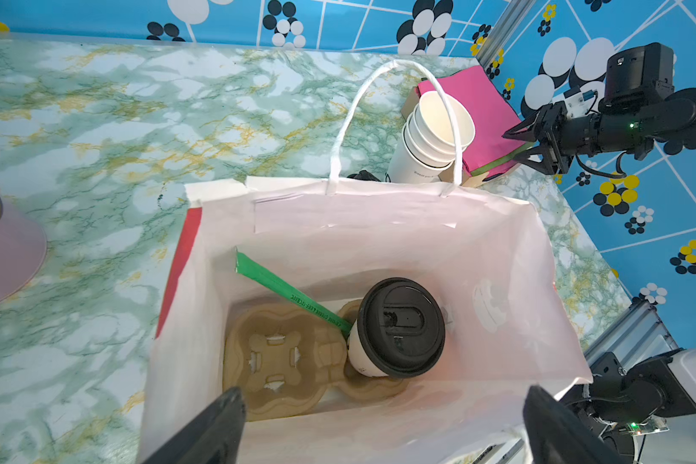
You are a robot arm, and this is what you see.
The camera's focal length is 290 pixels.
If someone slid the green straw @ (247, 267) farther out on the gripper's same side, would it move right or left as seen by the camera?
=> Left
If the gripper swept sideways toward the brown cup carrier @ (287, 352), which of its sides, right or left, would the gripper reach first, as seen from the camera?
=> Right
